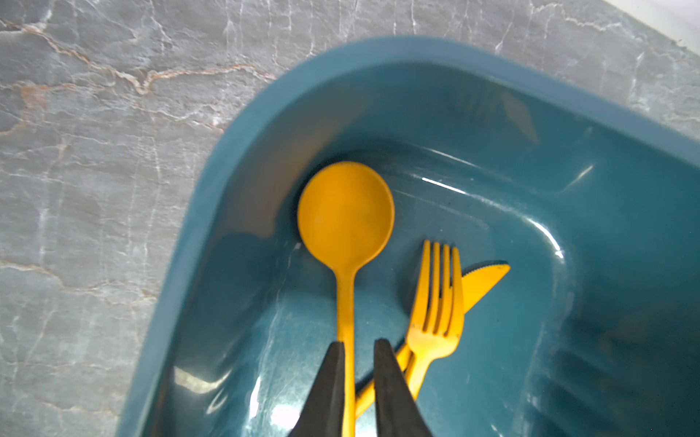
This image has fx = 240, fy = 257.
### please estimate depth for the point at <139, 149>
around 11.3 cm

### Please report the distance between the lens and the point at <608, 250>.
around 9.9 cm

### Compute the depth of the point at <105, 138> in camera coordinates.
around 11.2 cm

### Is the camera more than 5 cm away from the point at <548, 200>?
yep

